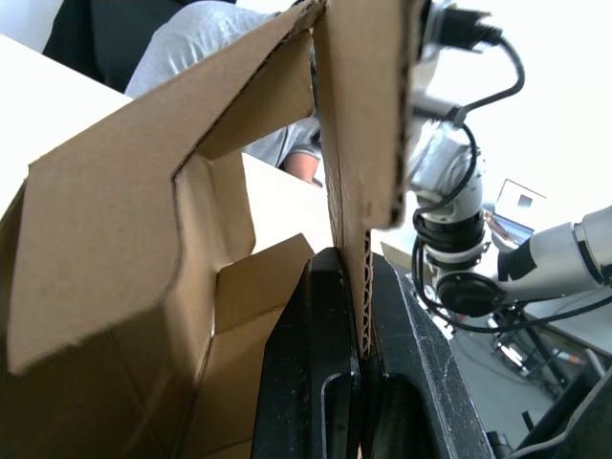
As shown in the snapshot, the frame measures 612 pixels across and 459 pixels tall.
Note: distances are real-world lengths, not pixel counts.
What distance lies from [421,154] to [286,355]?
26.2 centimetres

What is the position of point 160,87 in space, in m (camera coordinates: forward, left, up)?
(0.061, 0.024, 0.023)

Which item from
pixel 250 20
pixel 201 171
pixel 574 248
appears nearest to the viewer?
pixel 201 171

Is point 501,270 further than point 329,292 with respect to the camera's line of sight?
Yes

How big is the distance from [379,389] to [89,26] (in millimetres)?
1058

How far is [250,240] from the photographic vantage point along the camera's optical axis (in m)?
0.204

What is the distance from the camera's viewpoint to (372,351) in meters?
0.062

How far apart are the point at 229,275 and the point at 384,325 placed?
0.393ft

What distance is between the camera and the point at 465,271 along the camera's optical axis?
1.200 feet

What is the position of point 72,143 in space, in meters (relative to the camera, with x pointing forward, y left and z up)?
(0.060, 0.038, 0.014)

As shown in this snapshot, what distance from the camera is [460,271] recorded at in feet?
1.204

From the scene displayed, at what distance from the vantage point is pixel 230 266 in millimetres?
180

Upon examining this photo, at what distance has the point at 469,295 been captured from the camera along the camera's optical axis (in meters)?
0.374

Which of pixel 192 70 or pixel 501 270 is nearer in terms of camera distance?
pixel 192 70

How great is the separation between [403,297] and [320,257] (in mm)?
20

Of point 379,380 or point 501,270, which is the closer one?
point 379,380

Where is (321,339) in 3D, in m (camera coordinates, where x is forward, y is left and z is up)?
(0.062, -0.002, -0.018)

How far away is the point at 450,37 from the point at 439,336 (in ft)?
0.586

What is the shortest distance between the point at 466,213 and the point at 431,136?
80mm

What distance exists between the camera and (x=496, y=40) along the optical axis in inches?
7.24

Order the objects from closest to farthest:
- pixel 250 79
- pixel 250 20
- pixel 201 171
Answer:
1. pixel 250 79
2. pixel 201 171
3. pixel 250 20

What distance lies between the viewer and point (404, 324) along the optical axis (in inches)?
2.54

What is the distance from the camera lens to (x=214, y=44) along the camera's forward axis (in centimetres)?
79.6
